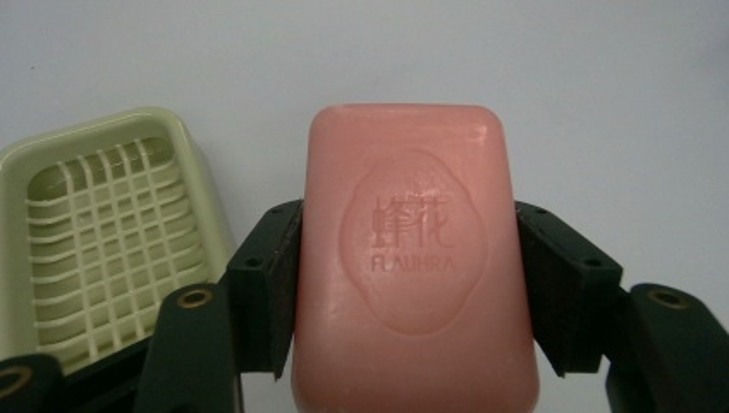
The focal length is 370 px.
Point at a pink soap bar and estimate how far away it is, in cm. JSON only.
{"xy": [413, 343], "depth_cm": 7.3}
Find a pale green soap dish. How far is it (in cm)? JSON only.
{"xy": [114, 236], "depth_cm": 16.9}
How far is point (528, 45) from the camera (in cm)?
26.7
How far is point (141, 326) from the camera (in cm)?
15.1
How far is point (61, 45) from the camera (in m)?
0.242
